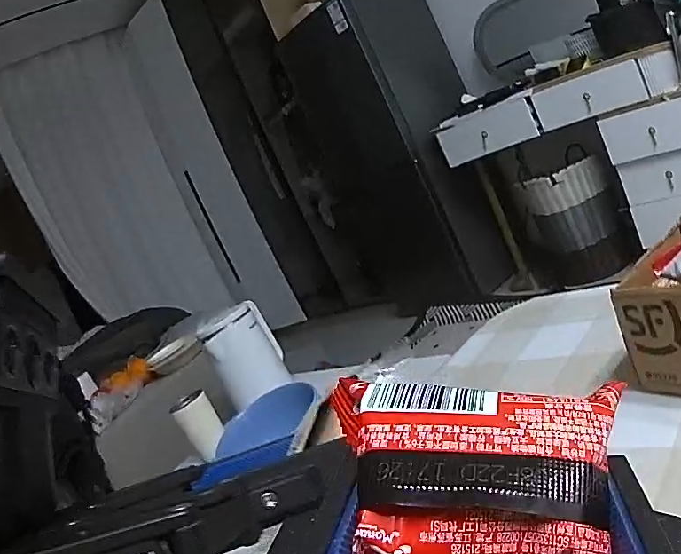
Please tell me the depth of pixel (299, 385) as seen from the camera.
83 cm
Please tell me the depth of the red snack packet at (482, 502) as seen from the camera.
10 cm
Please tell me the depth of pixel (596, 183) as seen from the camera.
195 cm
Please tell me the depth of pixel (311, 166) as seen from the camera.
297 cm
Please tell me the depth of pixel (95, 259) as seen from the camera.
361 cm
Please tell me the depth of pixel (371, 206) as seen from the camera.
271 cm
